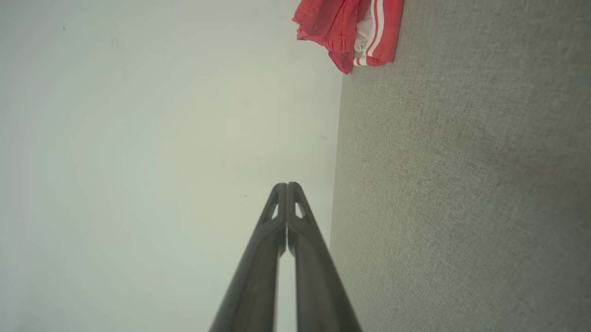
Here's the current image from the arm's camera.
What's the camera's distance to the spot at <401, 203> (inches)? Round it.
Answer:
9 inches.
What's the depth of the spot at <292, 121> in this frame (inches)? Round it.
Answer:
Estimated at 25 inches.
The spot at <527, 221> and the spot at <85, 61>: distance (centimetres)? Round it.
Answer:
About 81 centimetres, straight-line.
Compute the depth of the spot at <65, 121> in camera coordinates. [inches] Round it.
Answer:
About 23 inches.
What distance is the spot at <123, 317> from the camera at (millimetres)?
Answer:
840 millimetres.
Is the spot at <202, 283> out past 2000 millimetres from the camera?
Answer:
nope
